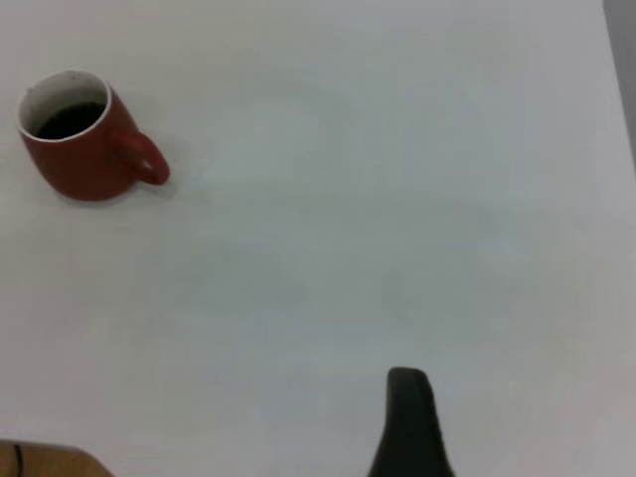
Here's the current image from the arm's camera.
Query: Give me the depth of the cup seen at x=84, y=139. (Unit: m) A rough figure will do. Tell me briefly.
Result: Maybe 0.50 m.
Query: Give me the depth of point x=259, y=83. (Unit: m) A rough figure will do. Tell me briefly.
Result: Maybe 0.65 m.
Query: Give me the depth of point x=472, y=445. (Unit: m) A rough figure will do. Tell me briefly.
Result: Maybe 0.46 m.
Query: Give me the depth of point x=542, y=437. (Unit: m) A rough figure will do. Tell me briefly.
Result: Maybe 0.46 m.
